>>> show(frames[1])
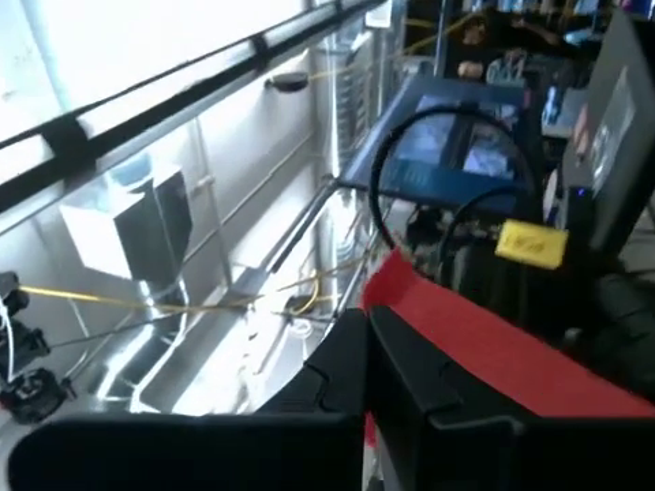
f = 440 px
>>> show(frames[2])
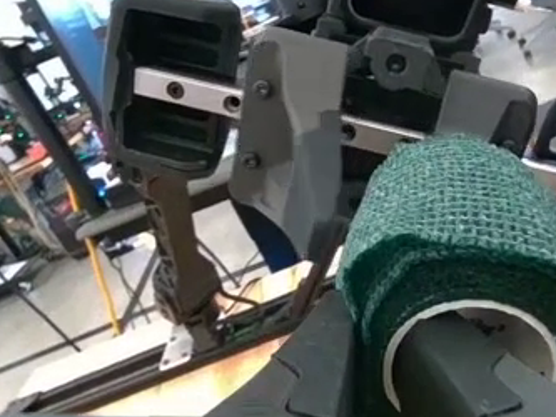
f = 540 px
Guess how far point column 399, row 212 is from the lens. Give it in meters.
0.10 m.
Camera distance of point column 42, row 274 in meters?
4.14 m.
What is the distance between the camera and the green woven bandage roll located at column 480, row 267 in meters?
0.09 m.
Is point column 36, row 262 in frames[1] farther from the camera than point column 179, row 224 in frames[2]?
Yes.
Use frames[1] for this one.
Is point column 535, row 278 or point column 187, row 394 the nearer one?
Point column 535, row 278.
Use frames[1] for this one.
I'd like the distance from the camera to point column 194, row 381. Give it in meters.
2.99 m.
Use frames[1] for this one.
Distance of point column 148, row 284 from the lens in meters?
2.30 m.
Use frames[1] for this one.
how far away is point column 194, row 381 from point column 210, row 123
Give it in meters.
1.77 m.
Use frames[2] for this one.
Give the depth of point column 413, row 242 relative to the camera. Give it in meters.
0.09 m.
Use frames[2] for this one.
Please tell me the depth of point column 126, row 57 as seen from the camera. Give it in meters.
0.18 m.
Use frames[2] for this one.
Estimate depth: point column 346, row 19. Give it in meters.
0.20 m.
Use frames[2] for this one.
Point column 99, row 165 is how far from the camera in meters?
1.24 m.
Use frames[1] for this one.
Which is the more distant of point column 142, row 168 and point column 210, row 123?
Point column 210, row 123.
